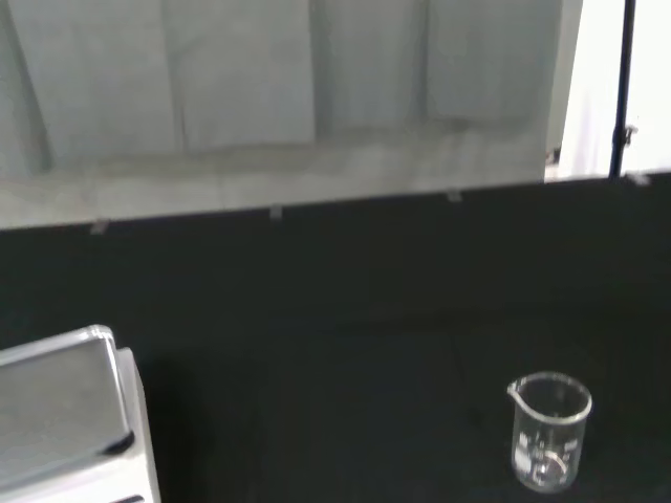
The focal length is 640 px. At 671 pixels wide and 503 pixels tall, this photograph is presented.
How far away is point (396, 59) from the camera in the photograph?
1.060 metres

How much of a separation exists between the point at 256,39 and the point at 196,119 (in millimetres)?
175

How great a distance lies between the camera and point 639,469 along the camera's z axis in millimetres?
507

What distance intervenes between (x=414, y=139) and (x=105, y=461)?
84.2 centimetres

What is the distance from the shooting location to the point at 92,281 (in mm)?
801

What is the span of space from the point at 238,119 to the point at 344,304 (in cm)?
50.7

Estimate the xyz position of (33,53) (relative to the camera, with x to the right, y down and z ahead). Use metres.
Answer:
(-0.483, -0.315, 1.023)

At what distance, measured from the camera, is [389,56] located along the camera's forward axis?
3.464 feet

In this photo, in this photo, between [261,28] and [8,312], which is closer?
[8,312]

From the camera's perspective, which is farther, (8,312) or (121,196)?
(121,196)

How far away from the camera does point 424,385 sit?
1.979ft

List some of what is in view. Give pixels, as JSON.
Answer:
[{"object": "beaker", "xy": [548, 430]}]

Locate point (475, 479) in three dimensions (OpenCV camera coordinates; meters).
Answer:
(0.107, 0.178, 0.506)

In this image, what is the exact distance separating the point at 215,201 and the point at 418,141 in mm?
397

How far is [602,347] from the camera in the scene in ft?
2.088

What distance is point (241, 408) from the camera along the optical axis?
592mm

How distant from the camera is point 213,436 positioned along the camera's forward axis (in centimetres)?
56.5
